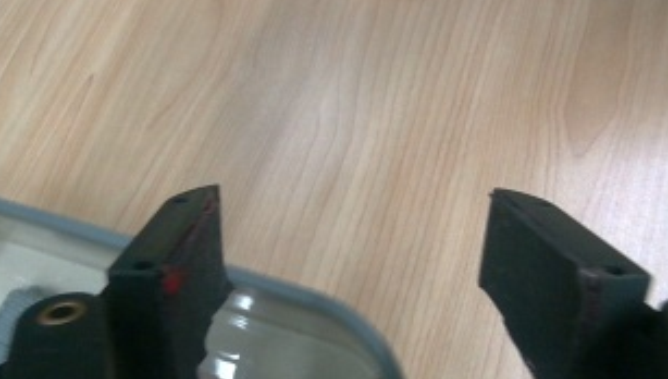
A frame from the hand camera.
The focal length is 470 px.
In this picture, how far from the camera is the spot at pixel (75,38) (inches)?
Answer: The depth is 12.2 in.
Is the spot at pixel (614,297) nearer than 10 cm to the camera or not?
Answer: Yes.
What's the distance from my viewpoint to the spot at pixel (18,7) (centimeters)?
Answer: It's roughly 33.0 cm from the lens.
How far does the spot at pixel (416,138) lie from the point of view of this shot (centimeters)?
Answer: Its depth is about 24.6 cm.
